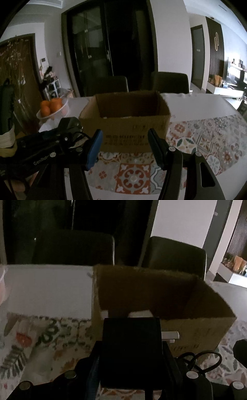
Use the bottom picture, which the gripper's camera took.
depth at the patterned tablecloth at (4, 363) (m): 0.187
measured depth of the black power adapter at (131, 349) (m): 0.100
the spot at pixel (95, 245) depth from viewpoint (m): 0.631
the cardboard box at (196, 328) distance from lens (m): 0.208
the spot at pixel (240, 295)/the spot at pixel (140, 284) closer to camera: spot at pixel (140, 284)
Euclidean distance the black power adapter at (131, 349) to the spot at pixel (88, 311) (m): 0.313
